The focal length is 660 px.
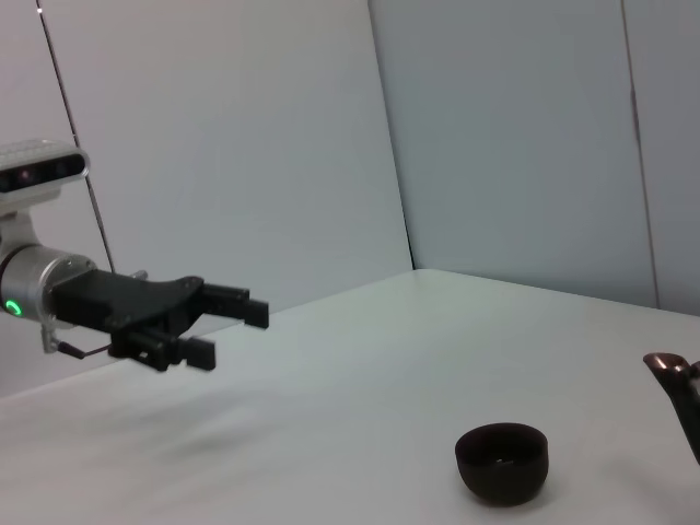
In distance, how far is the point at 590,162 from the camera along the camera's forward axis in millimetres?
666

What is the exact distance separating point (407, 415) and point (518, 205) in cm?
35.8

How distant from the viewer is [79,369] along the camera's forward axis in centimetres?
77.4

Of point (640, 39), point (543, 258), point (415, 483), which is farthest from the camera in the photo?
point (543, 258)

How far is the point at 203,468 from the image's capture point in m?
0.48

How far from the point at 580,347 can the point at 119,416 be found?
16.39 inches

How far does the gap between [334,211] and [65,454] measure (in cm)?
47.0

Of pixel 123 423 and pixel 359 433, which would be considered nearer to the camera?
pixel 359 433

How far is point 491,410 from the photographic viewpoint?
481mm

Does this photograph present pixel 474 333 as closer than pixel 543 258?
Yes

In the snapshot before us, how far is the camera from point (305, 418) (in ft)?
1.73

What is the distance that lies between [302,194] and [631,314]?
44.0cm

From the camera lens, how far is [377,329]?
721mm

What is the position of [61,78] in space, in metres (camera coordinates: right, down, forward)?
(-0.324, -0.204, 0.733)

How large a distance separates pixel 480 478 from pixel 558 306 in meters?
0.37

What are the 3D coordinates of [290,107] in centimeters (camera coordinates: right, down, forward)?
(-8.7, -20.2, 85.6)

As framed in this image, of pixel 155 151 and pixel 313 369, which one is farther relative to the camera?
pixel 155 151

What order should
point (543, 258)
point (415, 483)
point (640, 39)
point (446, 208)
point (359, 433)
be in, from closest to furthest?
point (415, 483) < point (359, 433) < point (640, 39) < point (543, 258) < point (446, 208)

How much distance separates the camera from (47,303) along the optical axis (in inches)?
17.81

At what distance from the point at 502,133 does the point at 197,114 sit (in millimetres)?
363

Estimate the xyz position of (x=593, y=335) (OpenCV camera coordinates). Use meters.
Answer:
(0.208, 0.063, 0.587)

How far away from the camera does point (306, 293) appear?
0.90 metres

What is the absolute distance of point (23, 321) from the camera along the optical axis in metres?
0.74
